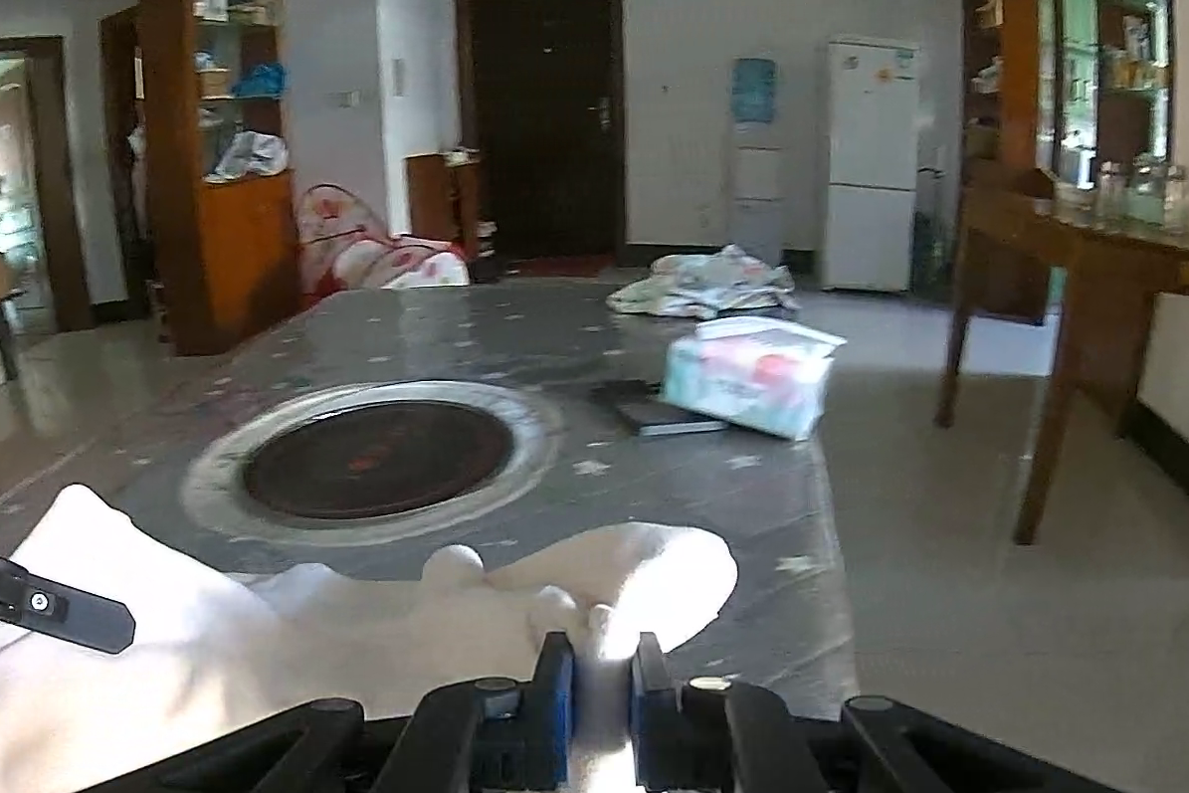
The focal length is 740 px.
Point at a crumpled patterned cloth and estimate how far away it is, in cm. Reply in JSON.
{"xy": [708, 287], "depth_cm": 94.6}
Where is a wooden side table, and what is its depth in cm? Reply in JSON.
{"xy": [1126, 282], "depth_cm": 127.7}
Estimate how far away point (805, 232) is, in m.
3.997
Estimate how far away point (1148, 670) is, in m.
1.157
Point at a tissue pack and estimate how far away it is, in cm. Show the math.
Position in the image: (748, 376)
Endpoints: (671, 345), (825, 392)
Size in the image = √((825 - 671)² + (392 - 345)²) = 161 px
Physical size ≈ 12.6 cm
Distance = focal length × physical size / size in the image = 740 × 12.6 / 161 = 57.9 cm
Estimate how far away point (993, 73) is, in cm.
325.6
